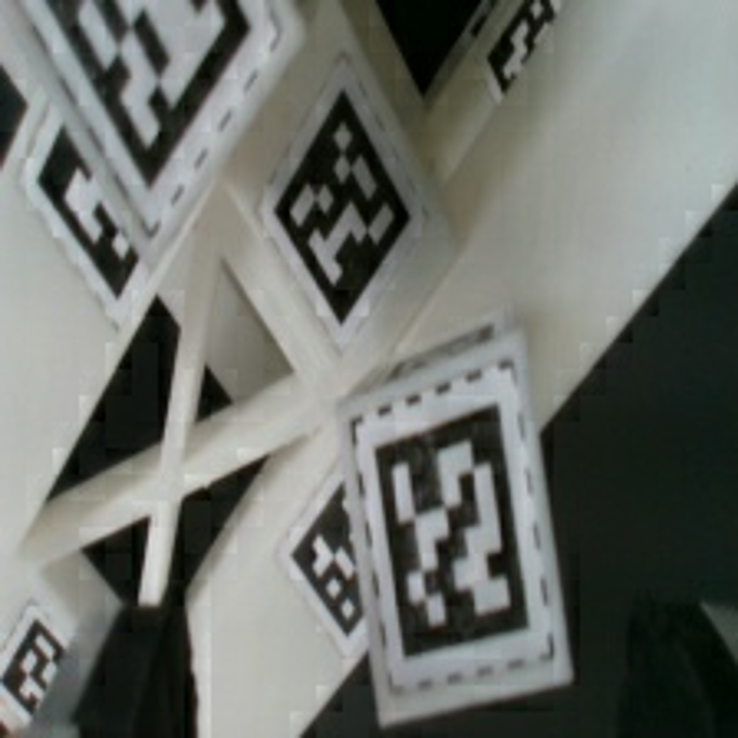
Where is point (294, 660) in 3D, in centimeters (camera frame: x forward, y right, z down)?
(13.6, -2.1, 4.4)

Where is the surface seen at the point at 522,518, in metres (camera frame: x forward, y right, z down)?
(0.077, 0.022, 0.013)

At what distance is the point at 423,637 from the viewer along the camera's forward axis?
8.2 centimetres

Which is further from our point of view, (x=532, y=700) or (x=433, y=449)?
(x=532, y=700)

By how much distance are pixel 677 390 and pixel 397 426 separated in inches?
7.71

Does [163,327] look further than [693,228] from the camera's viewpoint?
Yes

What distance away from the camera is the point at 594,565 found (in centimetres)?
25.0

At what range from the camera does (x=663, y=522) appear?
0.801ft

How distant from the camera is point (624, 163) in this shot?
0.352 feet

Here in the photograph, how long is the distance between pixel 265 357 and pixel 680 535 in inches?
7.81

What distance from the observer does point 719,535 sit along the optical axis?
245 millimetres

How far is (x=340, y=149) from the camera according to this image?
0.102m

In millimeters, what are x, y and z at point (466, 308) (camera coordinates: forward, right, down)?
(113, 20, -7)

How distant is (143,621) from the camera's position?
7.4cm

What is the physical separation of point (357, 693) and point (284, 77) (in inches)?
8.34

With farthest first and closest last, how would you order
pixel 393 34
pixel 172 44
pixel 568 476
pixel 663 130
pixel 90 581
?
pixel 568 476 > pixel 393 34 > pixel 90 581 > pixel 663 130 > pixel 172 44

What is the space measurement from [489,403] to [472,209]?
0.041 metres

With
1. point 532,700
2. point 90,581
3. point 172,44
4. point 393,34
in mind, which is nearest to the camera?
point 172,44

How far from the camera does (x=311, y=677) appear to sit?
0.449 ft

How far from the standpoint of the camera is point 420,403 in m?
0.079

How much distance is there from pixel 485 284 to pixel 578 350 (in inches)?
0.91

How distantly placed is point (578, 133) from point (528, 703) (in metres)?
0.210

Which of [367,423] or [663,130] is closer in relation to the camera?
[367,423]
